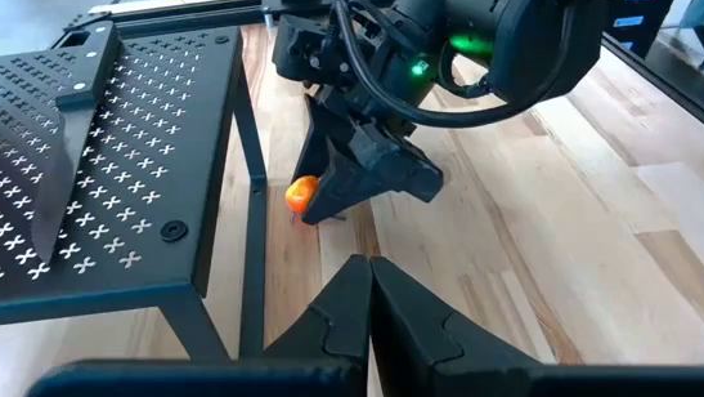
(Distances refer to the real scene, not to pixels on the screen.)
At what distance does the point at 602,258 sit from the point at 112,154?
0.995ft

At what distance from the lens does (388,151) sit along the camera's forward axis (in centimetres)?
23.3

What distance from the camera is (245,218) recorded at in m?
0.34

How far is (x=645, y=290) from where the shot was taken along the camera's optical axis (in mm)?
269

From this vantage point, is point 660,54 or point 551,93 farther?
point 660,54

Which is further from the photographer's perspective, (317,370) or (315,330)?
(315,330)

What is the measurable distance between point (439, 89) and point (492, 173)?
151 mm

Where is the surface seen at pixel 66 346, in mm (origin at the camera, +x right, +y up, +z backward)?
(-189, -97, -262)

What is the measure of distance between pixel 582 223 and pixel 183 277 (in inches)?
11.46

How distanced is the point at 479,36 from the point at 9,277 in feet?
0.76

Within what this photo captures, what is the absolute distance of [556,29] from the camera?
212mm

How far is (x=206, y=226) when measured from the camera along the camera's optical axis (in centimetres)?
14.6

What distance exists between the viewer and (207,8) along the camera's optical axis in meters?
0.69

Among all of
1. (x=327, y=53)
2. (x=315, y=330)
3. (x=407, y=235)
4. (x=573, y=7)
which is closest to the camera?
(x=315, y=330)

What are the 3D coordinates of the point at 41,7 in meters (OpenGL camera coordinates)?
(-2.480, 1.527, -3.235)

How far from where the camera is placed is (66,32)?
2.093 feet

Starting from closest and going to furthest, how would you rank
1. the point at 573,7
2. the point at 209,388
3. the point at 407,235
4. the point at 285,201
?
the point at 209,388 → the point at 573,7 → the point at 407,235 → the point at 285,201

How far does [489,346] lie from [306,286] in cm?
23.4

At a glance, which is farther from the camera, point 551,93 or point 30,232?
point 551,93

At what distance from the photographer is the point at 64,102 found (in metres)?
0.20

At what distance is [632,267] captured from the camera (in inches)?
11.14

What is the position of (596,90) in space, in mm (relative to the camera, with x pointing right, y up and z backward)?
(254, 112, -448)

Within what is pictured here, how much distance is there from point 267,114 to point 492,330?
32.4 centimetres
